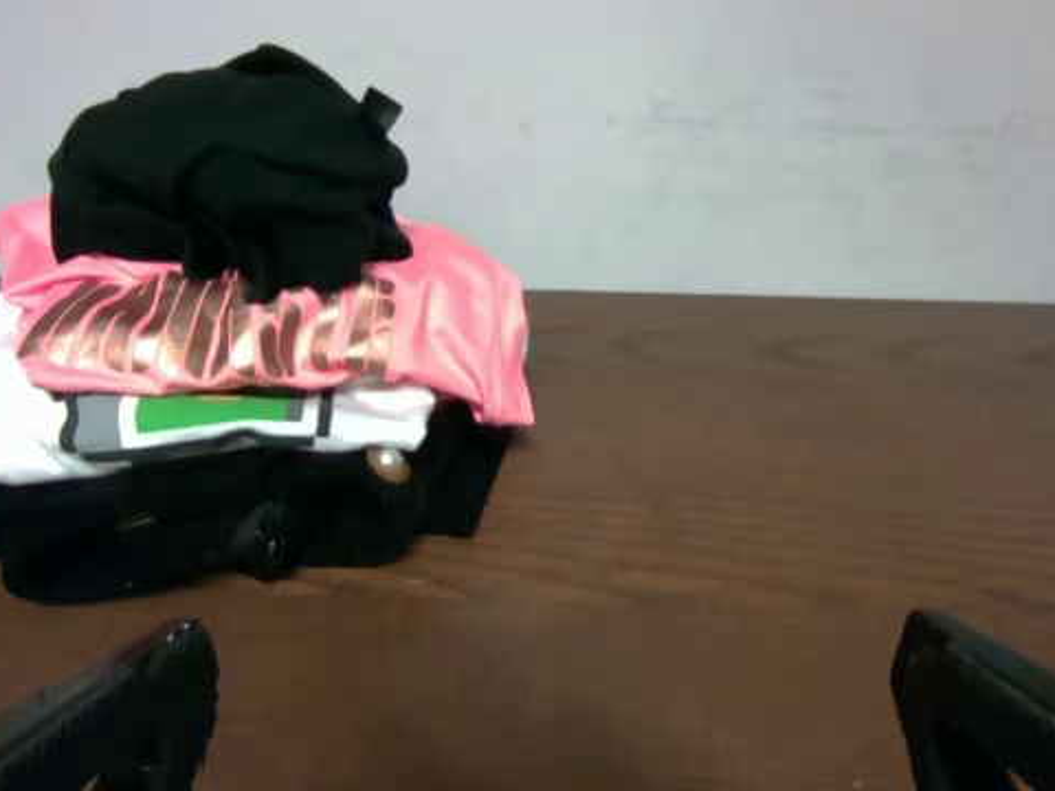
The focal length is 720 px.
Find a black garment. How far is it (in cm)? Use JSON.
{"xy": [225, 172], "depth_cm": 29.3}
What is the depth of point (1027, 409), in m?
0.470
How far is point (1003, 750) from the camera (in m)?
0.074
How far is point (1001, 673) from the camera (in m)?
0.074
